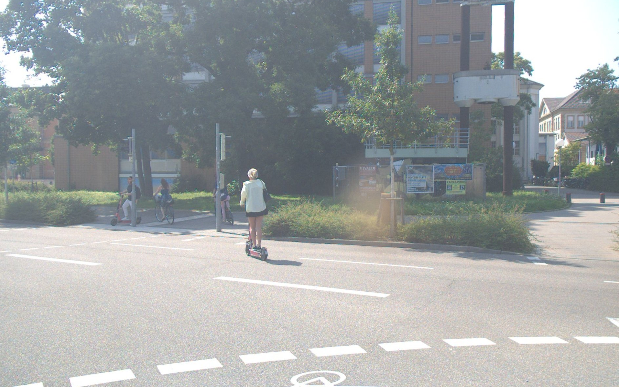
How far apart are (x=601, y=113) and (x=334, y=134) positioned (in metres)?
28.6

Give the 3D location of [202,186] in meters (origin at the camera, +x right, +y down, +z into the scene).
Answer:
(-8.60, -0.53, 42.81)

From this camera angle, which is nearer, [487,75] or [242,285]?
[242,285]

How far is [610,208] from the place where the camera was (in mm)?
23266

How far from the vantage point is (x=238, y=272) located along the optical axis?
9.80 meters

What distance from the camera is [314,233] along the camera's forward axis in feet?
50.3

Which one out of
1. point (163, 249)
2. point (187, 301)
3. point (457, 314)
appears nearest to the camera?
point (457, 314)

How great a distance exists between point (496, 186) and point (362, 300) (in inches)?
1127

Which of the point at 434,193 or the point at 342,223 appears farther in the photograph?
the point at 434,193

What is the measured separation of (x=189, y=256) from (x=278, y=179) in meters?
27.1

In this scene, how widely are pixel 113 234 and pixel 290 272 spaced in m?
10.3

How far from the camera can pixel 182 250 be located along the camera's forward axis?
1326cm

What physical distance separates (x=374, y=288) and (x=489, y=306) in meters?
1.81

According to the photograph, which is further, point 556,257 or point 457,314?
point 556,257

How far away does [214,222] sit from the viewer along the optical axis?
2098 centimetres

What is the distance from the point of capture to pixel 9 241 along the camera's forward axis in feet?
50.4

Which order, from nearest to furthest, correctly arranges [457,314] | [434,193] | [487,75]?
1. [457,314]
2. [434,193]
3. [487,75]

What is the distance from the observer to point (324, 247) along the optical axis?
1395 cm

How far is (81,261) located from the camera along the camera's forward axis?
11.0 m

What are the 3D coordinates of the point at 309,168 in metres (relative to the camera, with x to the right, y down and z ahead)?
(0.03, -1.51, 33.28)

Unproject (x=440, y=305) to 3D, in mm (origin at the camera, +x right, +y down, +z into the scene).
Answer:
(1759, 1430, 7072)

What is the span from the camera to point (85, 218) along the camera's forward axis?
21.8 meters

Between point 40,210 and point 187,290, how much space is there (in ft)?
53.5
